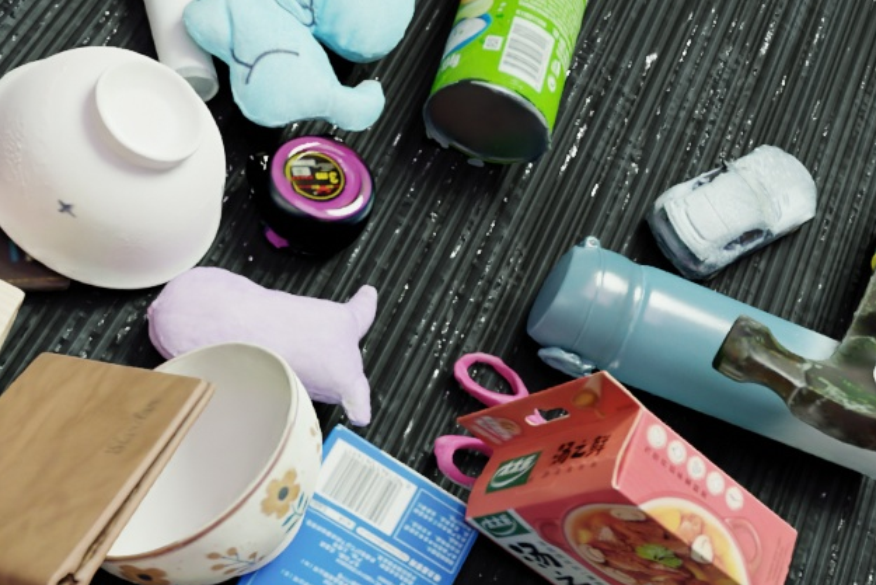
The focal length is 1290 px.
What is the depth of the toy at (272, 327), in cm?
60.7
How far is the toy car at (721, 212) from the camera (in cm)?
74.4
